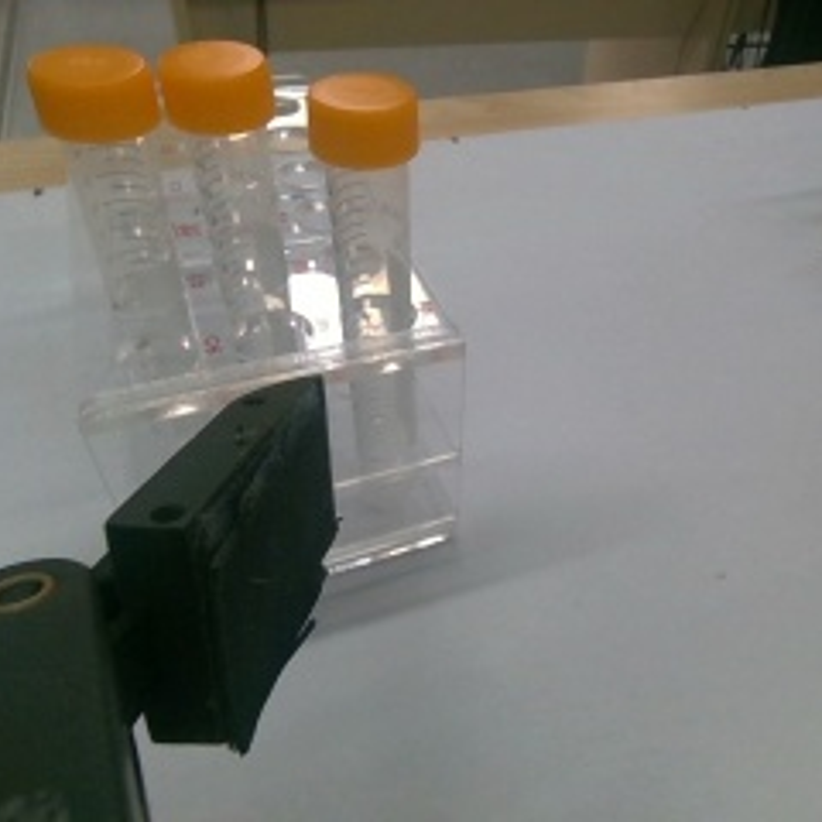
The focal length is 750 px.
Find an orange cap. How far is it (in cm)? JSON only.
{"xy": [361, 104], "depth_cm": 13.4}
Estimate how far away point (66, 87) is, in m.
0.130
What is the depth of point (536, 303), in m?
0.301
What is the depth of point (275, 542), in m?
0.078
